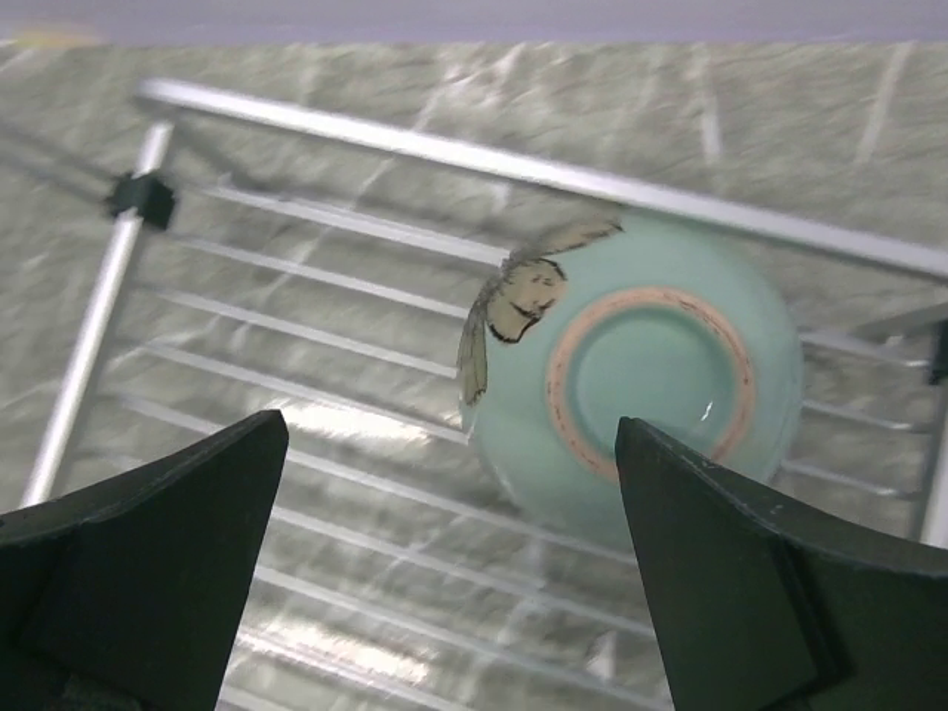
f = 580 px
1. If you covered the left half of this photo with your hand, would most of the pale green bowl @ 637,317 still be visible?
Yes.
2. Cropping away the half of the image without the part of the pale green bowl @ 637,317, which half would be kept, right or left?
Right.
